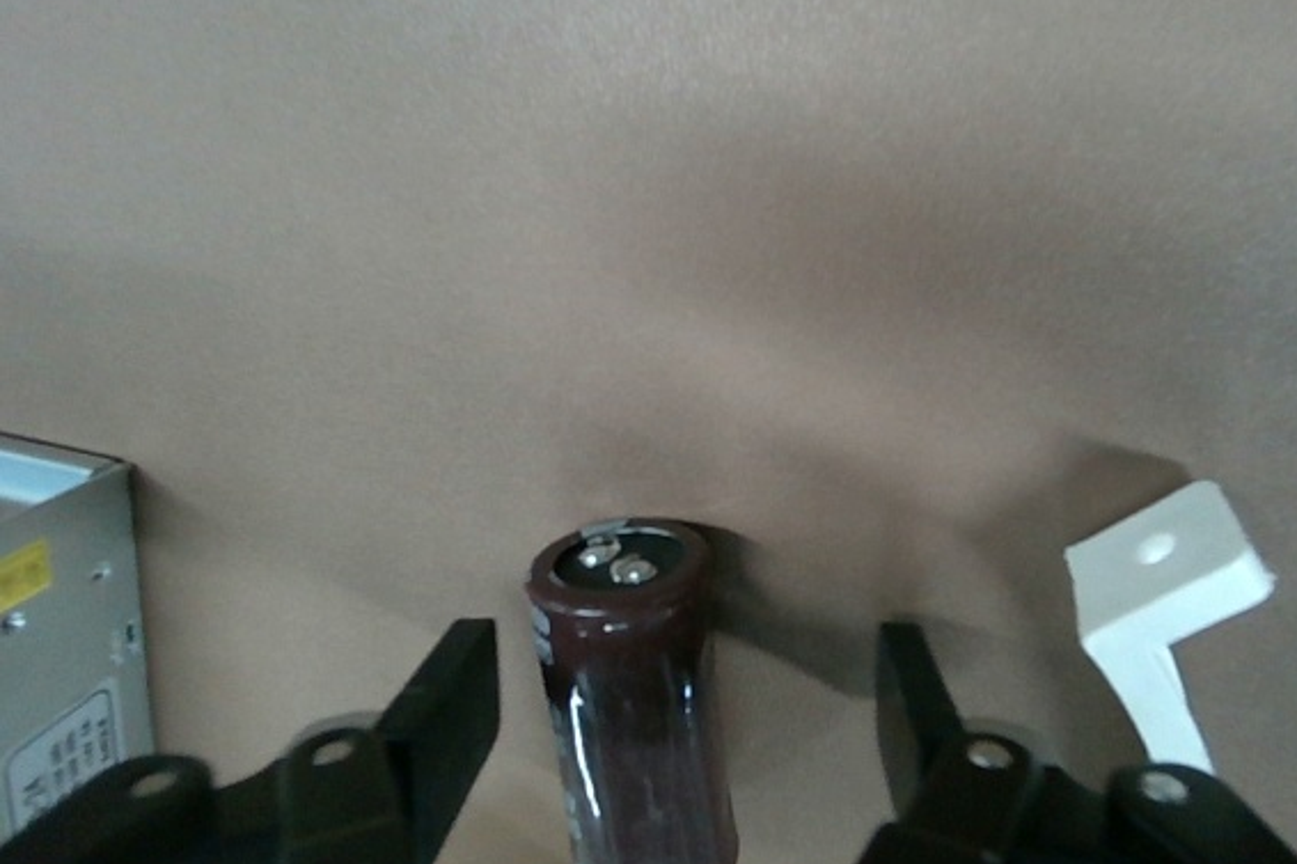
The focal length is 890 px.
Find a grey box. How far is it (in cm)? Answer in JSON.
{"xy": [58, 654], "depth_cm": 16.5}
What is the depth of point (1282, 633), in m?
0.14
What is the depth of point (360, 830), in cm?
9.0
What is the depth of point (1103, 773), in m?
0.15
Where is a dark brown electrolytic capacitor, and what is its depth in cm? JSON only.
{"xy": [629, 711], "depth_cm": 13.7}
